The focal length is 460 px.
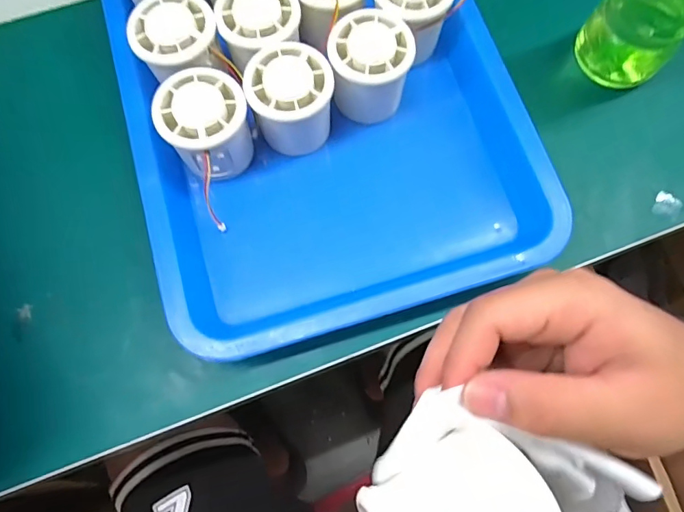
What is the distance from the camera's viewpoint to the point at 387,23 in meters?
0.306

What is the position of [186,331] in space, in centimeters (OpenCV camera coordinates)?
(-9.3, 4.5, 27.6)

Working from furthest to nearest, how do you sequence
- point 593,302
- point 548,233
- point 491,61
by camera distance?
point 491,61 → point 548,233 → point 593,302

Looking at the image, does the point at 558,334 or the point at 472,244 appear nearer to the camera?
the point at 558,334

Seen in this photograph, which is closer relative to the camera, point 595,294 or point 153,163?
point 595,294

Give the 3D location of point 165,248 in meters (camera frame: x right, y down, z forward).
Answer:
(-0.111, -0.005, 0.291)

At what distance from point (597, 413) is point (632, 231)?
8.53 inches

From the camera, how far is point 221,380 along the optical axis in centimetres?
29.8

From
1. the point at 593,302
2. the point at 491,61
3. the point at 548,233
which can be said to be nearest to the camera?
the point at 593,302

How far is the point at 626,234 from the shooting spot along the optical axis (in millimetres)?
325

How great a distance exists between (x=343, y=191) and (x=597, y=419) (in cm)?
24.0

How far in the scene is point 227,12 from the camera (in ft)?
1.011

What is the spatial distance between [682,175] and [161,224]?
14.79 inches

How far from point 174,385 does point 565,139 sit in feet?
1.081

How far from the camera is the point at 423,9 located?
312 mm

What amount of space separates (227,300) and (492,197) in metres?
0.200

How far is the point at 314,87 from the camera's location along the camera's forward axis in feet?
0.971

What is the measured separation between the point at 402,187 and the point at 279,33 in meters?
0.138

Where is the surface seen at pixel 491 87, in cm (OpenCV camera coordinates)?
(10.5, -11.9, 32.1)

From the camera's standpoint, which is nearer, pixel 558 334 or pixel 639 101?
pixel 558 334

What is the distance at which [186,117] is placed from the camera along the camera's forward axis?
287mm

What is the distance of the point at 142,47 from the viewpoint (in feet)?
0.985

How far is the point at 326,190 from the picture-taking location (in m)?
0.354
